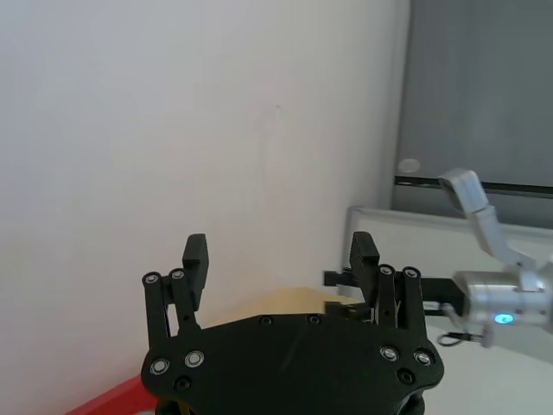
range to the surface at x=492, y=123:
103.2 centimetres
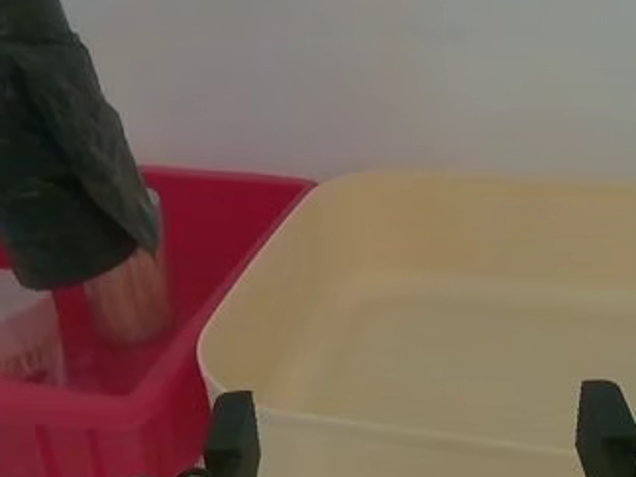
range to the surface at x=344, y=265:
47.0 centimetres
